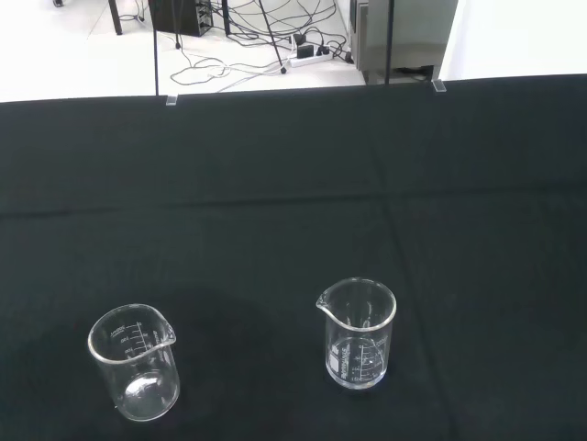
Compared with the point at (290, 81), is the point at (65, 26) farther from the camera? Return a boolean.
True

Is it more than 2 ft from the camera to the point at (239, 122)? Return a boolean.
True

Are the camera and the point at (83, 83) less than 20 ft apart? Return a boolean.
True

